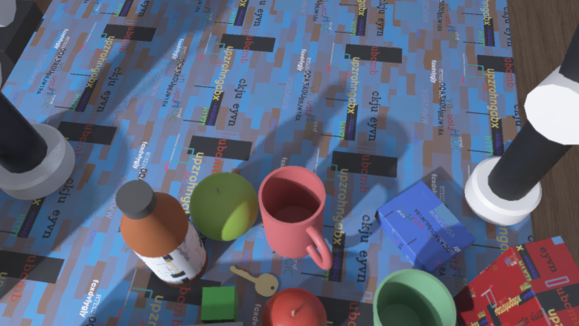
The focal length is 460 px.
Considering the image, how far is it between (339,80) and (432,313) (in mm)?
330

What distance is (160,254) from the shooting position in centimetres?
40.9

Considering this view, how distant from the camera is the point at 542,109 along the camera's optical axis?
376 millimetres

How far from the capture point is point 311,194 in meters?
0.495

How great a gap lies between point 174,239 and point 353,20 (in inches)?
17.67

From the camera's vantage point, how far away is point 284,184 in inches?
19.29

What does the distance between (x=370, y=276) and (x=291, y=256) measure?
89mm

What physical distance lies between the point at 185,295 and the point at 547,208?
4.383 feet

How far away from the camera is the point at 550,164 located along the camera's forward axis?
0.434m

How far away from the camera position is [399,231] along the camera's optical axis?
49.6 centimetres

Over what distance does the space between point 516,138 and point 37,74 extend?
627 millimetres

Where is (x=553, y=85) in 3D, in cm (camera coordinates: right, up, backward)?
(20.1, 5.9, -35.6)

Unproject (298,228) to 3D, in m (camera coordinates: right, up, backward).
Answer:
(0.009, -0.062, -0.436)

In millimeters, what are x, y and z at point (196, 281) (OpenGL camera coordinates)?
(-102, -130, -501)

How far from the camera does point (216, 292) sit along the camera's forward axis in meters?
0.463

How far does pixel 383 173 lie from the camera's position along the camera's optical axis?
22.11 inches

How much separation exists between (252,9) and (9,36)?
43.54 inches

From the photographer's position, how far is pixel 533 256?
0.335 m
